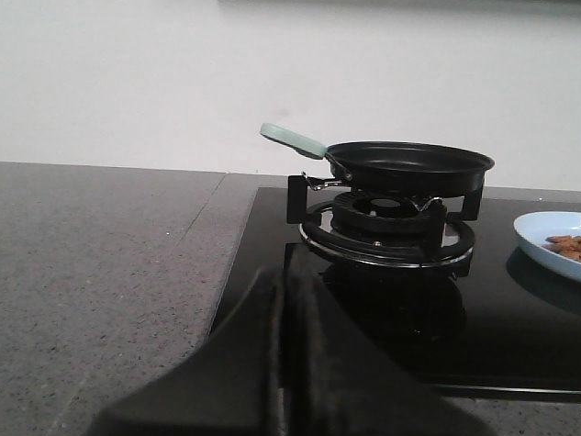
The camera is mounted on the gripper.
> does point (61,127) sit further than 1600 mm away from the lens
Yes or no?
no
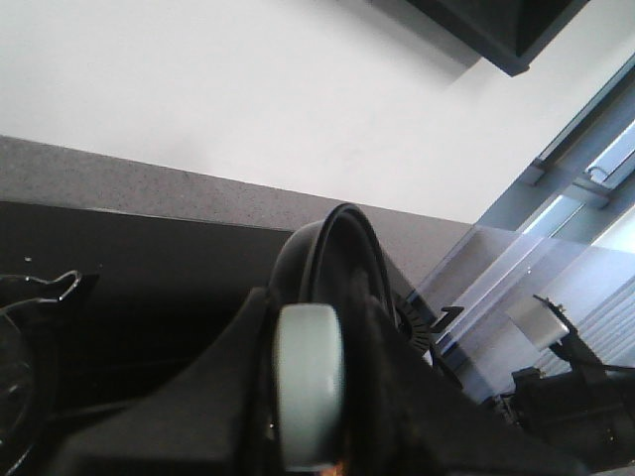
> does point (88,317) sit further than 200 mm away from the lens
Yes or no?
yes
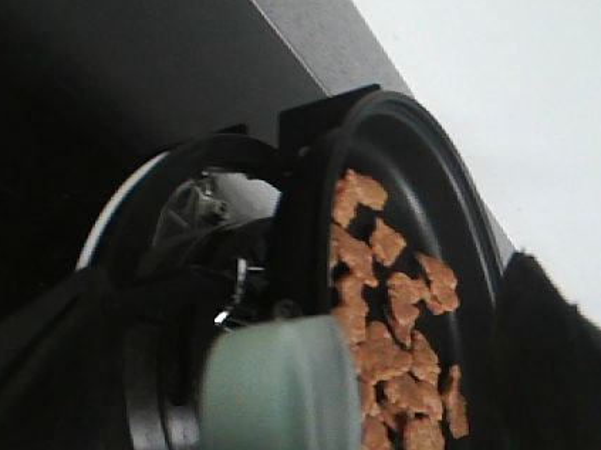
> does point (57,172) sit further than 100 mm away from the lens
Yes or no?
yes
